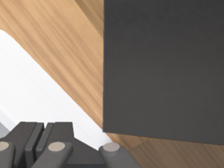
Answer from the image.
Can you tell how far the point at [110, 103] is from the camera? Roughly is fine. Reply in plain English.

Along the camera's viewing axis, the point at [110, 103] is 19 cm out.

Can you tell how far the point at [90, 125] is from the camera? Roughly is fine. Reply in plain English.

Along the camera's viewing axis, the point at [90, 125] is 24 cm out.

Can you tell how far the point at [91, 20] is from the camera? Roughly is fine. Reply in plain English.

Along the camera's viewing axis, the point at [91, 20] is 22 cm out.

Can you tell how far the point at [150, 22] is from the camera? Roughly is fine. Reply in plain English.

Along the camera's viewing axis, the point at [150, 22] is 17 cm out.

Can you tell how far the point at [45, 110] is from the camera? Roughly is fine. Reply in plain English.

Along the camera's viewing axis, the point at [45, 110] is 21 cm out.

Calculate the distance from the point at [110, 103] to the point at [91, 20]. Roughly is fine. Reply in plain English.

The direct distance between the point at [110, 103] and the point at [91, 20] works out to 6 cm.

